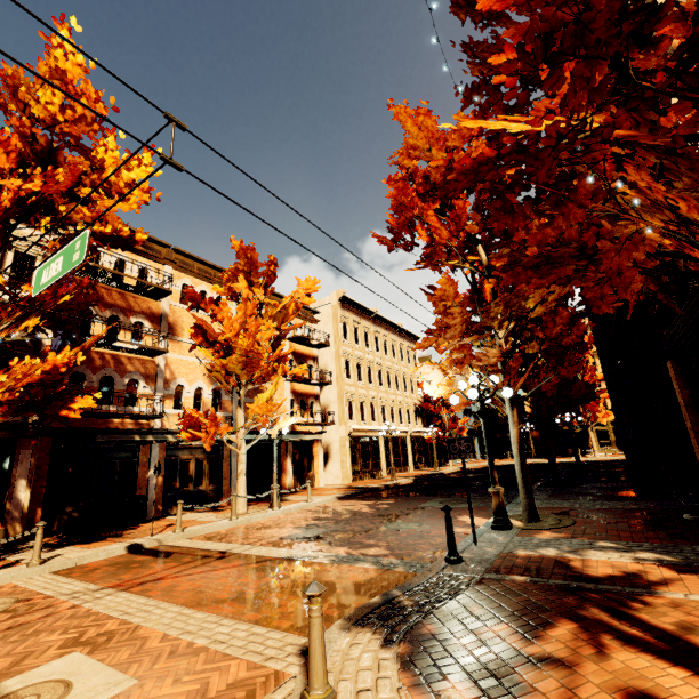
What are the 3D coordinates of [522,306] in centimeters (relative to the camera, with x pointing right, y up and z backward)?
(381, 94, -804)

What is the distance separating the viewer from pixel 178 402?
54.2ft

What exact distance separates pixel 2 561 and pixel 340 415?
18.2 metres

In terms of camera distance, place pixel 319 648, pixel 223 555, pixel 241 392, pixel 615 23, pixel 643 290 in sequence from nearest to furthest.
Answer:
pixel 615 23, pixel 319 648, pixel 643 290, pixel 223 555, pixel 241 392

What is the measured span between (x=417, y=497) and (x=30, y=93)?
1694 cm

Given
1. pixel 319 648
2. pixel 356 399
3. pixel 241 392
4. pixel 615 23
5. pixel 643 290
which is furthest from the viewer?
pixel 356 399

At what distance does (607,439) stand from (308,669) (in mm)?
43003

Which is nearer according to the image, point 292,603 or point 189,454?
point 292,603

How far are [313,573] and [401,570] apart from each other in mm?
1538

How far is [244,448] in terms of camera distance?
46.0ft

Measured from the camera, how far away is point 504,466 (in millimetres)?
31513

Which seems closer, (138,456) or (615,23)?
(615,23)

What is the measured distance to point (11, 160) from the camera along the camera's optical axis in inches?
294

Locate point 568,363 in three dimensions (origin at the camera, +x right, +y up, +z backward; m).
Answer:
(5.40, -0.35, -9.02)

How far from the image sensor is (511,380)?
8605mm

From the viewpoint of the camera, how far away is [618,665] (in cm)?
307

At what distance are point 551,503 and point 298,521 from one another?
7813 mm

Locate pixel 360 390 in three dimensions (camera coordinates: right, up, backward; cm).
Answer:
(83, -307, -2775)

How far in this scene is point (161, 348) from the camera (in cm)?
1468

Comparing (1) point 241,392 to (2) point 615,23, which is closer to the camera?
(2) point 615,23

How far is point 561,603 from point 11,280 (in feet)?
54.7

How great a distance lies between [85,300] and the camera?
9.52m

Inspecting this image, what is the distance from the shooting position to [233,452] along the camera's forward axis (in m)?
18.0
